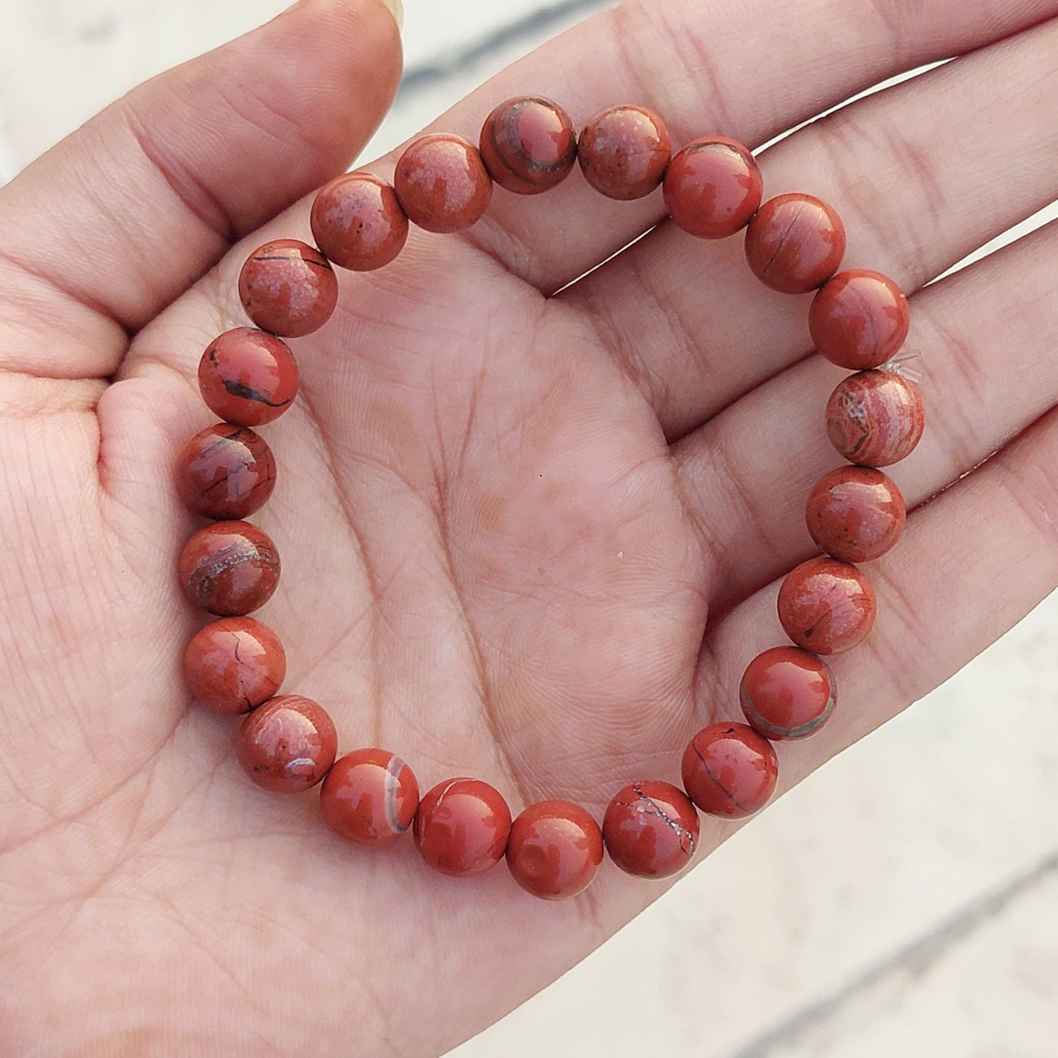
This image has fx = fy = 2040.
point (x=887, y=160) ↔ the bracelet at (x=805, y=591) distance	3.7 centimetres
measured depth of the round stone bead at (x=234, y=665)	16.2 centimetres
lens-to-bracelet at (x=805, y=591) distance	16.4 centimetres
